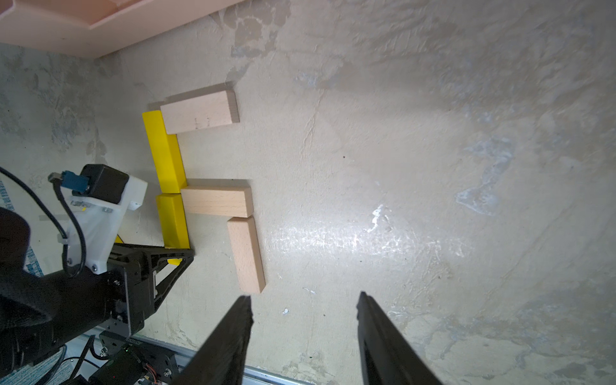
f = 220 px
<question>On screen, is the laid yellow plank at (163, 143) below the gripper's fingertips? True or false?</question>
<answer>False</answer>
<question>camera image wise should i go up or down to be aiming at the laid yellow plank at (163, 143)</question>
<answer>up</answer>
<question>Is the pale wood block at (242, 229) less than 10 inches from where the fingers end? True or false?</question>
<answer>True</answer>
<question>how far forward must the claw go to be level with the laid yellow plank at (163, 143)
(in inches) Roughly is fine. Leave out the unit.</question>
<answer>7</answer>
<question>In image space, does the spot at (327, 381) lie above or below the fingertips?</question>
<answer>Below</answer>
